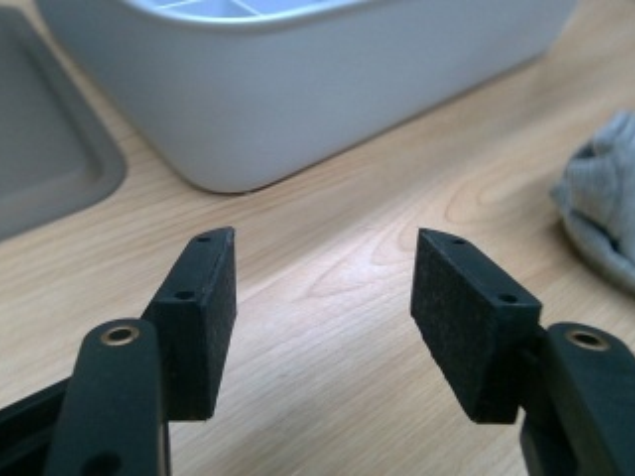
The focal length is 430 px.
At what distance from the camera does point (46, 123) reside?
203 mm

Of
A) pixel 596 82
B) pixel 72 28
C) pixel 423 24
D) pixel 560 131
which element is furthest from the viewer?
pixel 596 82

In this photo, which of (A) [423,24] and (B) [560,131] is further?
(B) [560,131]

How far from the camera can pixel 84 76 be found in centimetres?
23.7

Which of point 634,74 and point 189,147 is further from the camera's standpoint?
point 634,74

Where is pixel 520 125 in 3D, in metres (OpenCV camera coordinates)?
(0.116, -0.064, 0.256)

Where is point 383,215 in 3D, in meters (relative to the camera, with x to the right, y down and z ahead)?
(0.029, -0.010, 0.191)

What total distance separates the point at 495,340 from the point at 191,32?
0.117m

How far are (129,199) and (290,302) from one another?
85 millimetres

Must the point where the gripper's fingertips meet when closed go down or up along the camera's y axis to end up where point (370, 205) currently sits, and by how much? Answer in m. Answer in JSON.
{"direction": "up", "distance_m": 0.021}

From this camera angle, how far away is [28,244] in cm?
15.6

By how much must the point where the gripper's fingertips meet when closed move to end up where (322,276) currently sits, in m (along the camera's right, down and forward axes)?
(0.000, 0.008, 0.052)

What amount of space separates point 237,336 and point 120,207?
0.079 metres

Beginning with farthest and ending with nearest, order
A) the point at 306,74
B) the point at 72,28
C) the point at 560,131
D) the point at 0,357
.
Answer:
the point at 560,131 → the point at 72,28 → the point at 306,74 → the point at 0,357

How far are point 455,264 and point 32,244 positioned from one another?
153mm

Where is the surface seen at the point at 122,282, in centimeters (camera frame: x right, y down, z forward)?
(-7.1, 1.6, 15.1)

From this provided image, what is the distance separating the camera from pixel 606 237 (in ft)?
0.570

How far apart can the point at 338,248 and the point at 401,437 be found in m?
0.073

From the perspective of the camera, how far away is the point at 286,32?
13.9 centimetres

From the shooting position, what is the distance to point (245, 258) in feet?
0.542

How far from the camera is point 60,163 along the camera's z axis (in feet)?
0.610

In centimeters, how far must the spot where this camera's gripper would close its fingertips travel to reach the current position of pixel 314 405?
4.8

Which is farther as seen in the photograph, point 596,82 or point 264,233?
point 596,82

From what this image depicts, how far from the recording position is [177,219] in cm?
17.4

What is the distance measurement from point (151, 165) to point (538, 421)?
0.179 metres

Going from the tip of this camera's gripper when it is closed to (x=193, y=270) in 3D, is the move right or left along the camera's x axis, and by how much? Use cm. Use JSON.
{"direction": "left", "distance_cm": 2.5}

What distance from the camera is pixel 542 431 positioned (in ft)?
0.224
